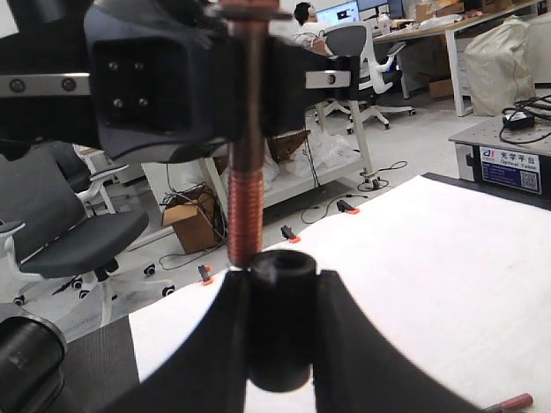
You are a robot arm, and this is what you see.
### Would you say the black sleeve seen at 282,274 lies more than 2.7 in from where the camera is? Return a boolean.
True

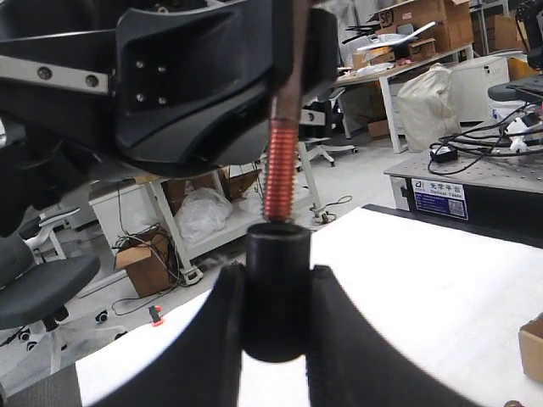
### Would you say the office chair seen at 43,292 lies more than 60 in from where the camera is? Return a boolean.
True

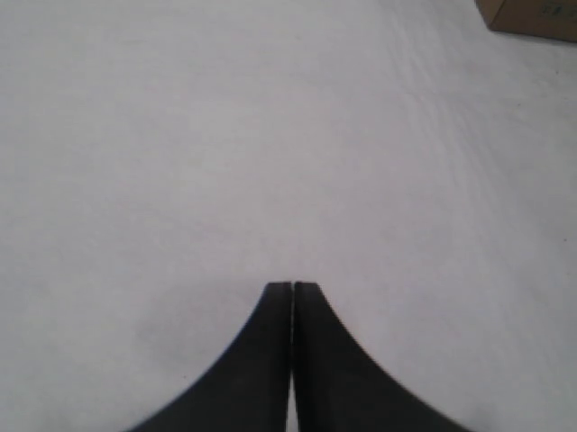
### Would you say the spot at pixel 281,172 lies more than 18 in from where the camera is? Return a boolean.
False

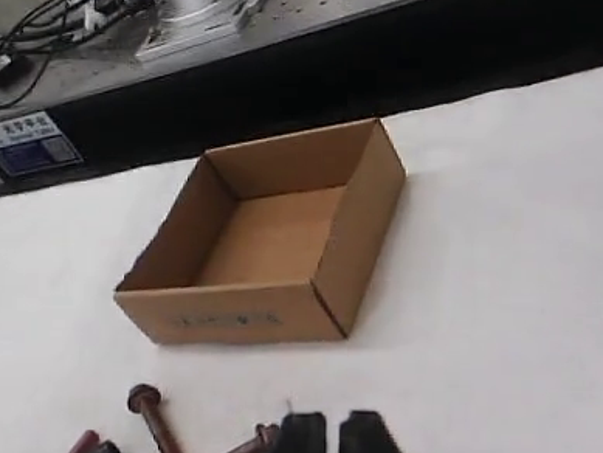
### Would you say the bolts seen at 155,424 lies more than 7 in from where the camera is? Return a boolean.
True

